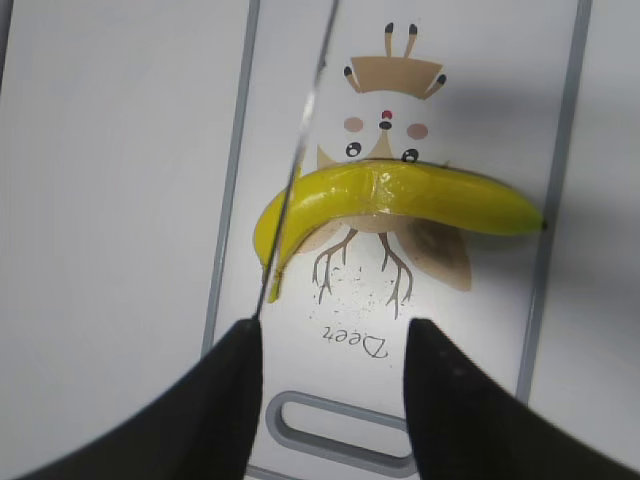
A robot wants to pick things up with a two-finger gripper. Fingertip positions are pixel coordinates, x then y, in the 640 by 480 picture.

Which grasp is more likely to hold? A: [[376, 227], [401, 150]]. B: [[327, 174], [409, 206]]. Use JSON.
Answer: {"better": "A", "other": "too_narrow"}

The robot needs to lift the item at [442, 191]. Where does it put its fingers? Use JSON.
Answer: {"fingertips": [[354, 147], [380, 233]]}

